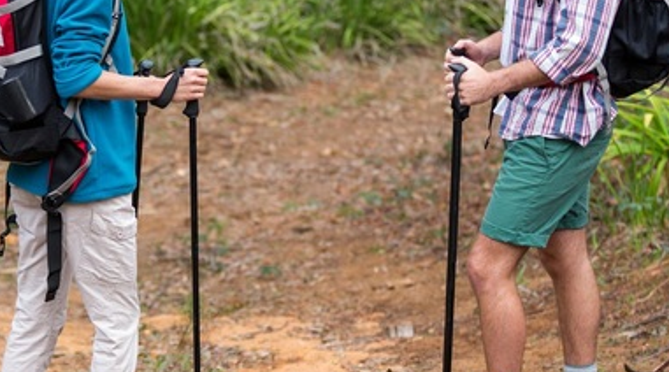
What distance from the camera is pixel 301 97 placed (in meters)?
12.0

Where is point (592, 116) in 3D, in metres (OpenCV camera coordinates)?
(0.78, -0.21, 4.78)

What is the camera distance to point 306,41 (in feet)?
41.0

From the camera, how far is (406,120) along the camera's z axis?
1139 centimetres

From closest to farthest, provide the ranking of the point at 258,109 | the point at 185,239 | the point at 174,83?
the point at 174,83, the point at 185,239, the point at 258,109

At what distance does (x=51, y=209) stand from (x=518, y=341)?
4.99 ft

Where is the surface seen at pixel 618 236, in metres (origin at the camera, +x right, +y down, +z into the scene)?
(1.35, 0.24, 7.57)

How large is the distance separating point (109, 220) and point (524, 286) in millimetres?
3230

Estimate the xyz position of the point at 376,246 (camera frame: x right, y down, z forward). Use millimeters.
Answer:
(229, 331, 8650)

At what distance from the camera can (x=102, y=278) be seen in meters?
4.78

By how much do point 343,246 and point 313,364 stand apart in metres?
2.03

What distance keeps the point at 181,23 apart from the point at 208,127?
1.14 m

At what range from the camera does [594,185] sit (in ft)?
26.6

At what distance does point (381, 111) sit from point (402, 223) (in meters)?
2.81

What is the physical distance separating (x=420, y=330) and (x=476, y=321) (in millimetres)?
260

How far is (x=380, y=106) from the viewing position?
38.6 ft

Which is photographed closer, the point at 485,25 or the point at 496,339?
the point at 496,339

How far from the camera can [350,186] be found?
997 cm

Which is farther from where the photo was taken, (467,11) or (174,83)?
(467,11)

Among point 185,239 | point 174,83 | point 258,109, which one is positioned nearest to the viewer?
point 174,83

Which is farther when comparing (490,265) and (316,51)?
(316,51)

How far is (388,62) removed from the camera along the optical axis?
1290 centimetres

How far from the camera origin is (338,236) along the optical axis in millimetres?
9005
